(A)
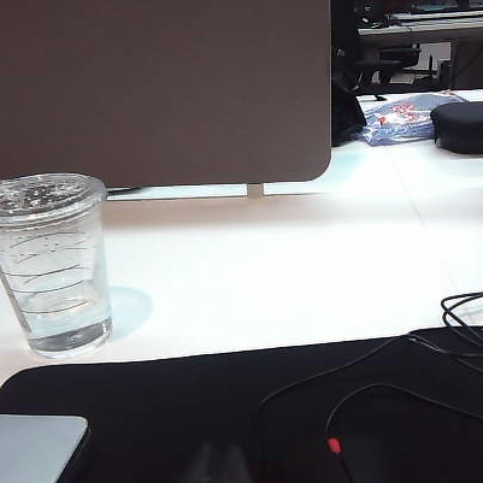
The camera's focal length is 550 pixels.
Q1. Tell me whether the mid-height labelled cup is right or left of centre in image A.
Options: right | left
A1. left

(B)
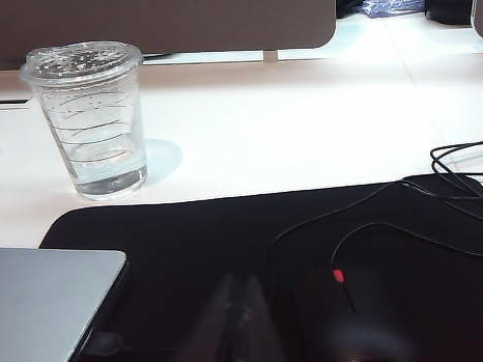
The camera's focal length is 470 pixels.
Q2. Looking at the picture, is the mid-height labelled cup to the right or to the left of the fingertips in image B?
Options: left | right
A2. left

